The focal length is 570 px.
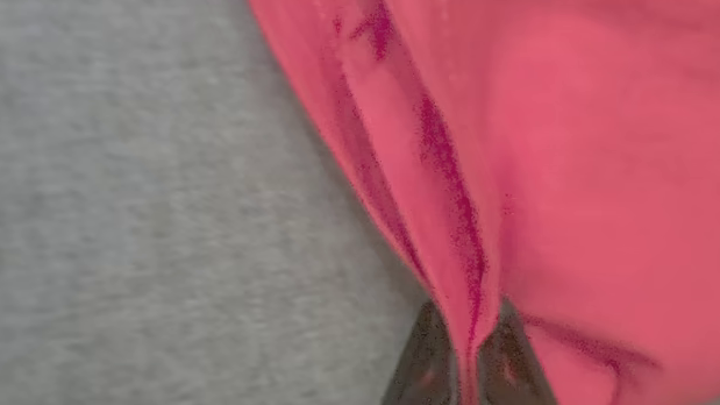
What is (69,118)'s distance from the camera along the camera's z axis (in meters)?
0.091

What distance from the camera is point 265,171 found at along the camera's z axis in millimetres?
94

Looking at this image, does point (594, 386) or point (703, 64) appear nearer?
point (594, 386)

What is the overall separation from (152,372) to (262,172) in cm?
3.3

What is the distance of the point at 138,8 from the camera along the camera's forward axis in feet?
0.317

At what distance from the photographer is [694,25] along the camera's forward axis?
0.380 ft

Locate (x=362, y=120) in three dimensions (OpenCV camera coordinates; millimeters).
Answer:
(1, -14, 99)

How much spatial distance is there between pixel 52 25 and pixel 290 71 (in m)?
0.034

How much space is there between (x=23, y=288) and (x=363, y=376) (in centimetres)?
4.8

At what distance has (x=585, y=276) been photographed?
10.0 cm

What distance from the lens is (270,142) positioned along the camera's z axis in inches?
3.77

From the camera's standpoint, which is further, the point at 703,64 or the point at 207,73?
the point at 703,64

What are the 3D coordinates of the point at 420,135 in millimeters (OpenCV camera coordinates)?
(10, -11, 99)

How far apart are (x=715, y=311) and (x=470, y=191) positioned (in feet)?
0.192

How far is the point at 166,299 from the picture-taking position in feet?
0.286

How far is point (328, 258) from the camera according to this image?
0.306 feet

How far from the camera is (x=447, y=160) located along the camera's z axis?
0.100m

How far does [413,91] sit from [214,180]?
0.117 feet

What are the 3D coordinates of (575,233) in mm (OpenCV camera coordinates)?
(41, 6, 103)

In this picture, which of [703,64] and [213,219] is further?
[703,64]

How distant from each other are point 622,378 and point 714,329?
0.076 feet
